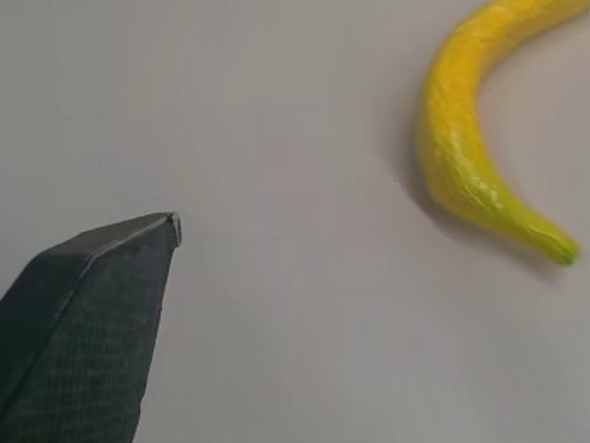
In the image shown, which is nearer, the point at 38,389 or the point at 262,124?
the point at 38,389

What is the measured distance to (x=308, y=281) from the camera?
0.225m

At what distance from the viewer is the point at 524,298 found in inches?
8.42

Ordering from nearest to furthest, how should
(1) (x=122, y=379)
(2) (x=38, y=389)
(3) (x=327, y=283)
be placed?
1. (2) (x=38, y=389)
2. (1) (x=122, y=379)
3. (3) (x=327, y=283)

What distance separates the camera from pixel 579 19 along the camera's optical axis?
0.908 ft

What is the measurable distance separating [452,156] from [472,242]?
3.4cm

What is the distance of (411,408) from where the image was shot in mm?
198

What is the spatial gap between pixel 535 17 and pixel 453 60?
49mm

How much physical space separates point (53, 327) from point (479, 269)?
0.583 feet

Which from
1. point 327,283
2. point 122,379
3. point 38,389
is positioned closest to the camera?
point 38,389

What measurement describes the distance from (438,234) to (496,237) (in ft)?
0.066

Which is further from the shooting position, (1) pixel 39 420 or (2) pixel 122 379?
(2) pixel 122 379

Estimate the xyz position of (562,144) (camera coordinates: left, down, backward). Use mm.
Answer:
(-102, -29, -245)

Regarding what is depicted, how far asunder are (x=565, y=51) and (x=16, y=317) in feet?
0.846

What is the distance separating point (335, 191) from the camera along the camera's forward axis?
244 mm

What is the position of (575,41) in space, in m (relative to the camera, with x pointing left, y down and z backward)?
(-0.120, -0.077, -0.270)

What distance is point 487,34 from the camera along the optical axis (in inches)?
9.39

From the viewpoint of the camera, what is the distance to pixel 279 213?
0.241 meters

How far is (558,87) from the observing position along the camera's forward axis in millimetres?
259

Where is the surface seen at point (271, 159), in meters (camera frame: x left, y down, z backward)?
(0.009, -0.023, -0.253)

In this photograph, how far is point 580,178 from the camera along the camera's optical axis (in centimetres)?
23.7
